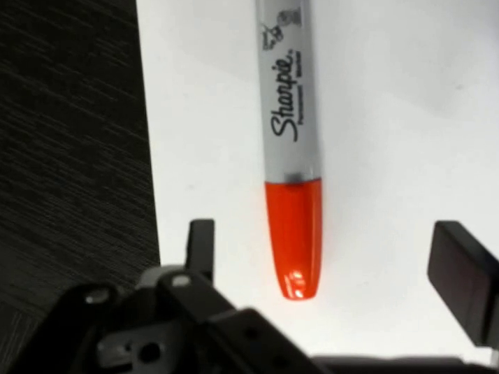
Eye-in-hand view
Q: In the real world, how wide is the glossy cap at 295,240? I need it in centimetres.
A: 2.1 centimetres
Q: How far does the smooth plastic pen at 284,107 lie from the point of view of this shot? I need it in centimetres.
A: The depth is 20.1 centimetres.
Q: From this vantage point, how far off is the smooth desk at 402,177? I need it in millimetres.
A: Roughly 207 millimetres from the viewpoint.
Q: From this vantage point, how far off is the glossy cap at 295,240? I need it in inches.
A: 8.3 inches.
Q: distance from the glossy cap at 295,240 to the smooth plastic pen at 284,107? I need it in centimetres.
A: Around 5.5 centimetres.
